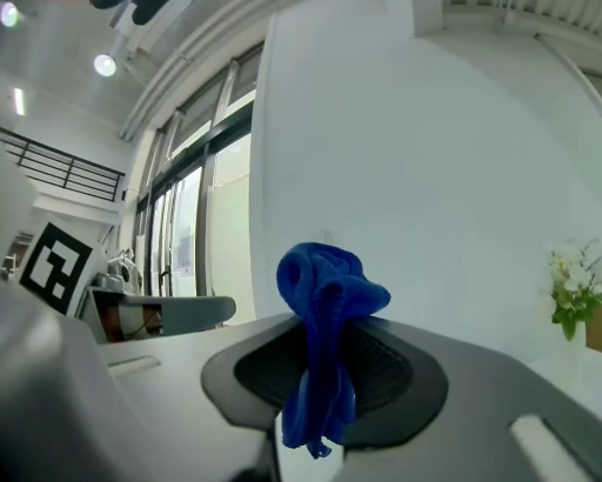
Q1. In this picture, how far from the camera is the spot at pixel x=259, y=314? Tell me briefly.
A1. About 32.2 in.

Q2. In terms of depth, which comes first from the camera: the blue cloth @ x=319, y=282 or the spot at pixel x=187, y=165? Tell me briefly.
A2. The blue cloth @ x=319, y=282.

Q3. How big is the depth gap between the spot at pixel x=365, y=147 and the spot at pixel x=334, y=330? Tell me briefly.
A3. Just about 22.3 in.

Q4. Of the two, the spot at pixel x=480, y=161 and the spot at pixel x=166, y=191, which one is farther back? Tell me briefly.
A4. The spot at pixel x=166, y=191 is more distant.

